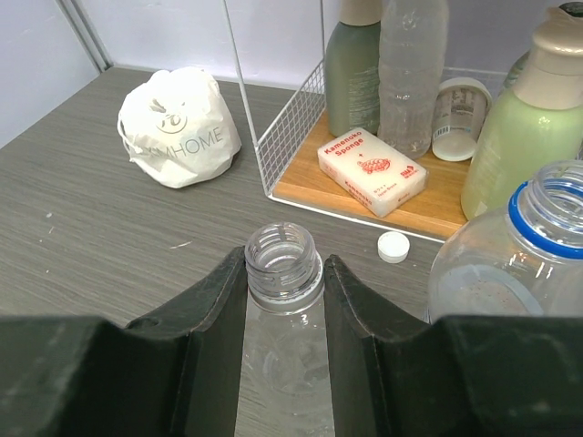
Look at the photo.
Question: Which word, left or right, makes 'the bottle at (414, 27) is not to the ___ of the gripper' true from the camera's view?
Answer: left

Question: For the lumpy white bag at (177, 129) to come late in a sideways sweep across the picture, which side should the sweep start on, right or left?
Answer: right

